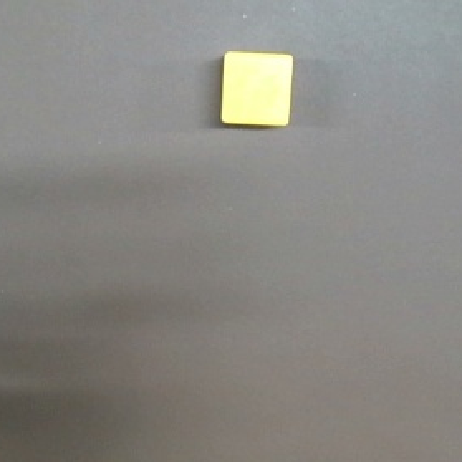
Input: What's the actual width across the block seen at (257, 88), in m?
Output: 0.051 metres
